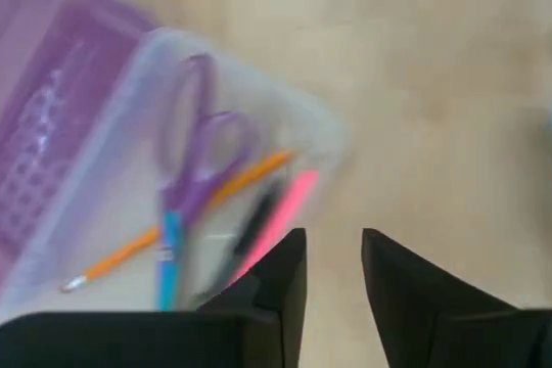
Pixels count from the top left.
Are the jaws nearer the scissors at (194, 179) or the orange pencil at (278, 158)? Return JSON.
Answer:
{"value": "orange pencil"}
